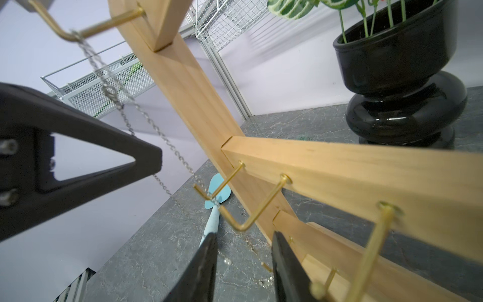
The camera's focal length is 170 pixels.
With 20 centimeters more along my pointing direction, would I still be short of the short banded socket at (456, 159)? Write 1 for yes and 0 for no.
no short banded socket visible
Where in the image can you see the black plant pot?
(399, 86)
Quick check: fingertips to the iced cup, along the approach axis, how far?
no iced cup in this image
